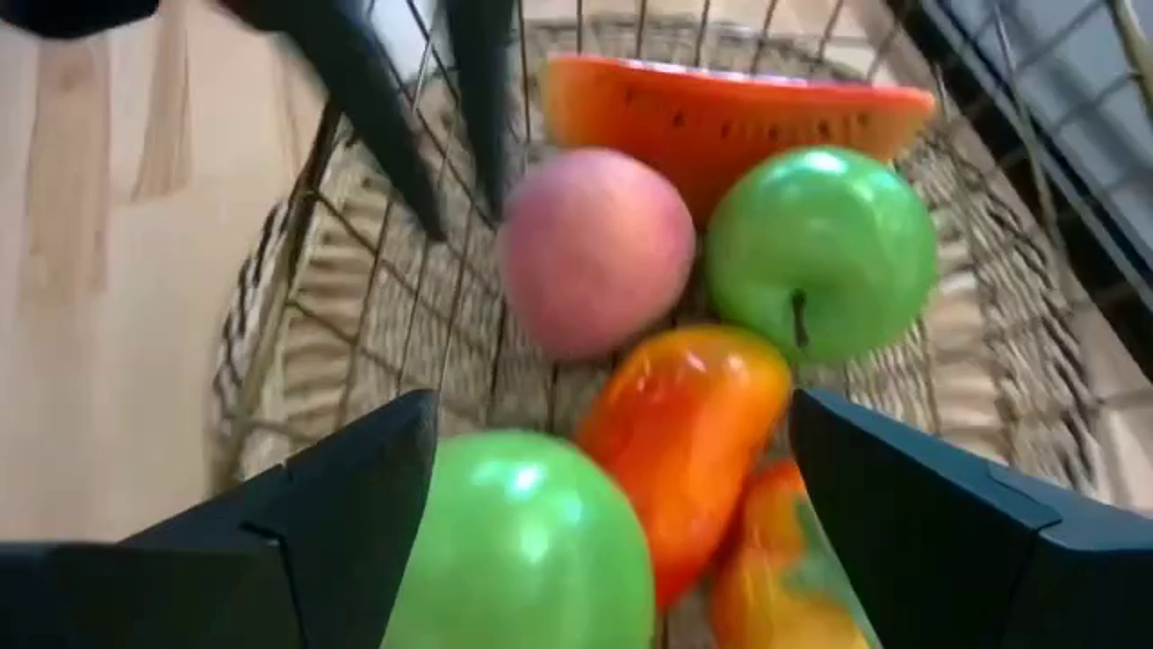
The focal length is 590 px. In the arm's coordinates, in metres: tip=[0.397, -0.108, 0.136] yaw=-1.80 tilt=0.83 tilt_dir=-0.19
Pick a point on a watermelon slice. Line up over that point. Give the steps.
Watermelon slice: at (698, 119)
Going straight down, the gripper lands at: (620, 530)
Offset right in the image ≈ 0.031 m
Offset up in the image ≈ 0.127 m
Image right, in the arm's axes = (cos(yaw), sin(yaw)) = (cos(-1.80), sin(-1.80)) = (-0.227, -0.974)
Image up, in the arm's axes = (-sin(yaw), cos(yaw)) = (0.974, -0.227)
Move = offset right × image right + offset up × image up = 0.031 × (-0.227, -0.974) + 0.127 × (0.974, -0.227) = (0.117, -0.059) m
Goal = tip + move = (0.397, -0.108) + (0.117, -0.059) = (0.514, -0.167) m
Length of the move = √(0.117² + (-0.059)²) = 0.131 m
Lined up before moving (within 0.02 m)? 0.131 ≥ 0.02, so no
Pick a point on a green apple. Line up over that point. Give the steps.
Green apple: at (822, 235)
Going straight down, the gripper lands at: (620, 530)
Offset right in the image ≈ 0.067 m
Offset up in the image ≈ 0.078 m
Image right, in the arm's axes = (cos(yaw), sin(yaw)) = (cos(-1.80), sin(-1.80)) = (-0.227, -0.974)
Image up, in the arm's axes = (-sin(yaw), cos(yaw)) = (0.974, -0.227)
Move = offset right × image right + offset up × image up = 0.067 × (-0.227, -0.974) + 0.078 × (0.974, -0.227) = (0.061, -0.083) m
Goal = tip + move = (0.397, -0.108) + (0.061, -0.083) = (0.458, -0.191) m
Length of the move = √(0.061² + (-0.083)²) = 0.103 m
Lined up before moving (within 0.02 m)? 0.103 ≥ 0.02, so no
